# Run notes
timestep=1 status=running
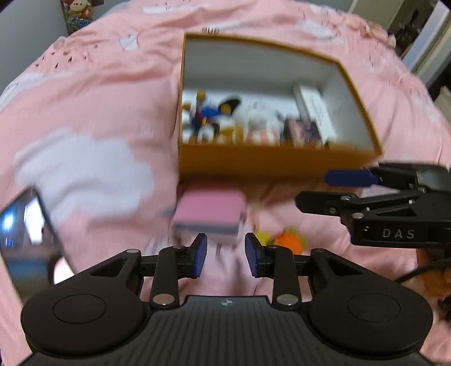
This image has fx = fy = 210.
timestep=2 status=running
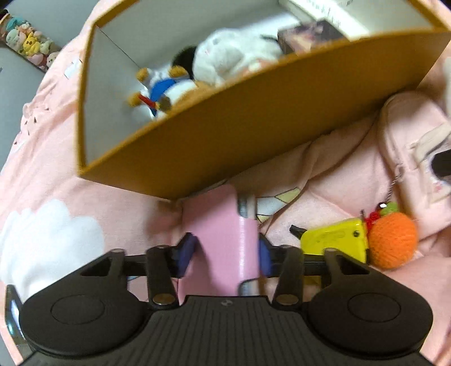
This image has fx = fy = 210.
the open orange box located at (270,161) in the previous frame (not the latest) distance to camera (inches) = 10.0
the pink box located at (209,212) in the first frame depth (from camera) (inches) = 8.7
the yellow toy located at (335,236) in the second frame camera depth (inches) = 5.1
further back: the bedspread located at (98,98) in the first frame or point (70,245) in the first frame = bedspread located at (98,98) in the first frame
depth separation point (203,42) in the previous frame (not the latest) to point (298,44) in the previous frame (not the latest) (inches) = 7.3
